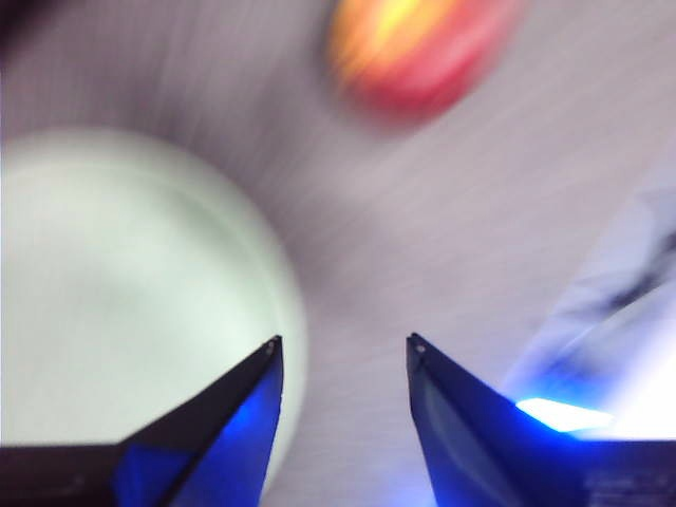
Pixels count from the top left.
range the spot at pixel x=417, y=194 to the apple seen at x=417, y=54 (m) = 0.079
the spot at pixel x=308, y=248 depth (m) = 0.265
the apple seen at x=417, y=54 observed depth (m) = 0.216
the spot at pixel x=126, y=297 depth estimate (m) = 0.254
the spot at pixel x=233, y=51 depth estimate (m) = 0.273
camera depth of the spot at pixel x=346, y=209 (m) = 0.268
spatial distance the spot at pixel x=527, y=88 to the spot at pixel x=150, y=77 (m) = 0.215
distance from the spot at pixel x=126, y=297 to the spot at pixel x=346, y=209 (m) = 0.127
